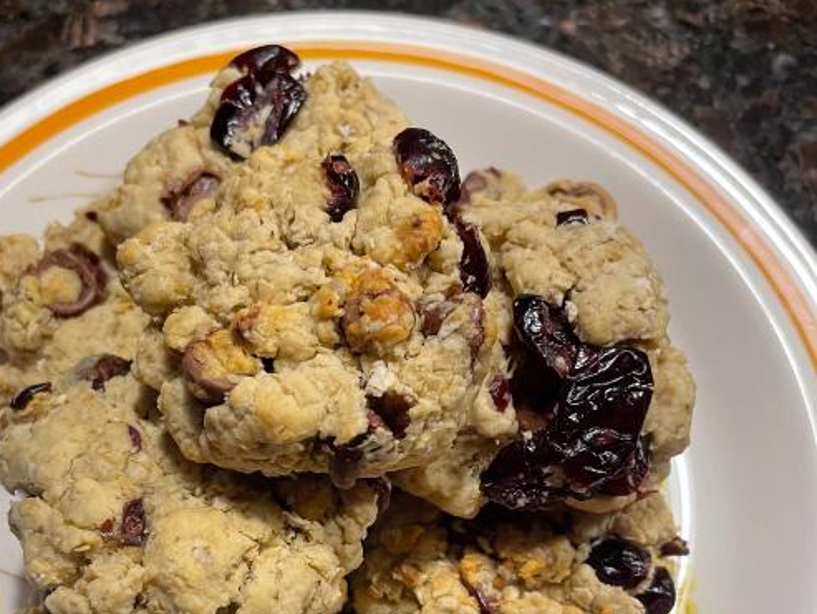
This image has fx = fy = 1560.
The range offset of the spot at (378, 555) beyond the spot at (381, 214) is 4.1 cm.
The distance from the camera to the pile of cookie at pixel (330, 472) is 26.2 cm.
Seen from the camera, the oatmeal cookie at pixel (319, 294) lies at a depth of 26.0 cm.
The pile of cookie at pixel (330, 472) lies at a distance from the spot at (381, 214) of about 4.4 cm.
